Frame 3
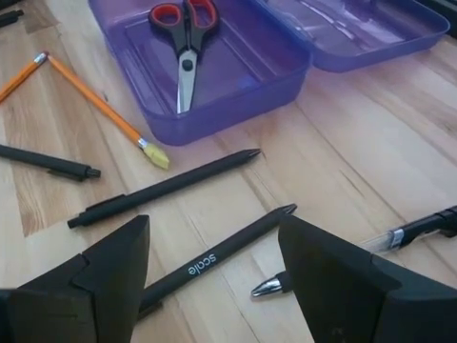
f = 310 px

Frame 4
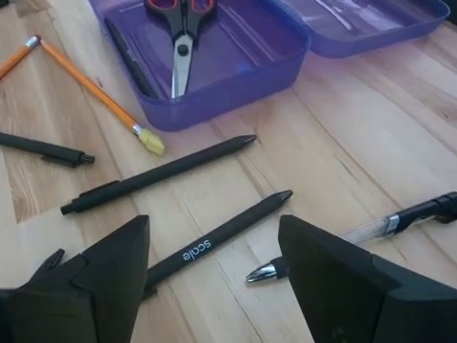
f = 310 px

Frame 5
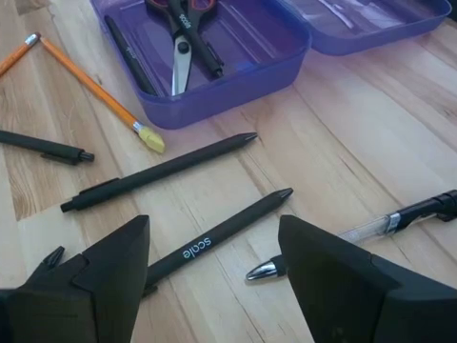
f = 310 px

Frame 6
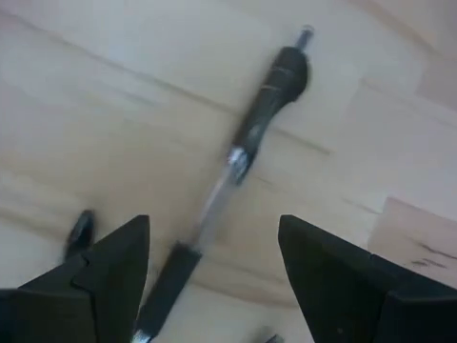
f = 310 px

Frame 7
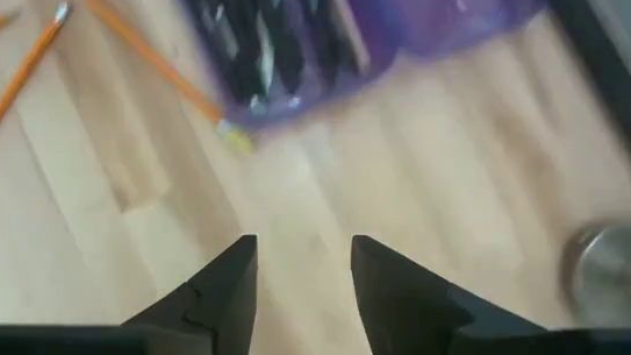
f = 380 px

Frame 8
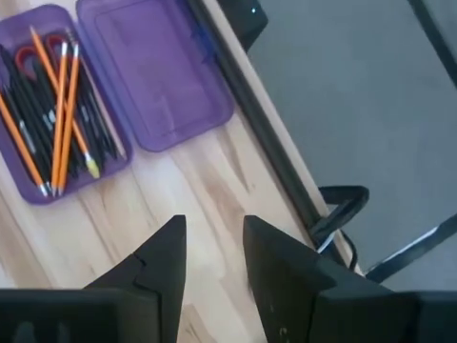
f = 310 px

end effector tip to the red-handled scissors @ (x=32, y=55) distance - 0.380 m.
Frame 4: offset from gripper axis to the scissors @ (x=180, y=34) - 0.018 m left, then 0.076 m up.
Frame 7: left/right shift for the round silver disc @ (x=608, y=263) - 0.248 m right.
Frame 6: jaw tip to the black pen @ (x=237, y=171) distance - 0.024 m.
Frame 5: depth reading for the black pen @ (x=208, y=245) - 0.184 m.
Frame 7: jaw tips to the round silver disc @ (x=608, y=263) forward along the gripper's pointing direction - 0.153 m.
